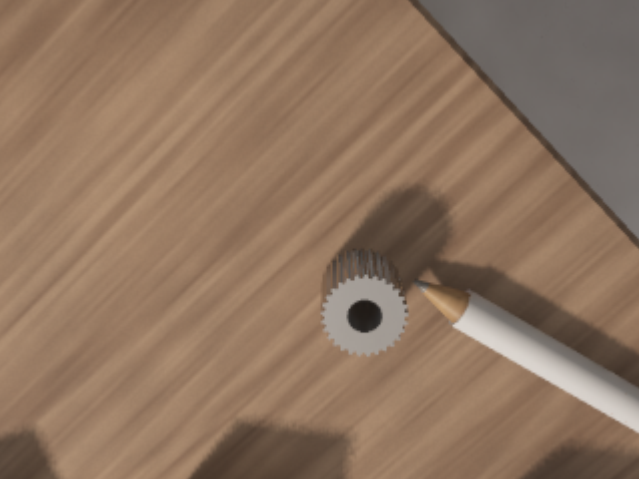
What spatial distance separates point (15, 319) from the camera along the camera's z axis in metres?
0.280

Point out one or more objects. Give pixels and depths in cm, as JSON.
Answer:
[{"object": "marker", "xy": [605, 391], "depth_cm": 27.3}, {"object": "gear", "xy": [363, 317], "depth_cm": 26.5}]

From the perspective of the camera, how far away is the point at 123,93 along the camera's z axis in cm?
25.9

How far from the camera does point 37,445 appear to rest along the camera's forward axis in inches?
11.52

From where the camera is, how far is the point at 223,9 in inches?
9.91

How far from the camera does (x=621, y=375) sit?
28.4 centimetres

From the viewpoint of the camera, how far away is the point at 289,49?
255mm

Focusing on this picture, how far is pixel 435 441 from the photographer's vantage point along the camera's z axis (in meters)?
0.292

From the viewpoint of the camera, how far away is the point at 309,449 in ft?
0.960
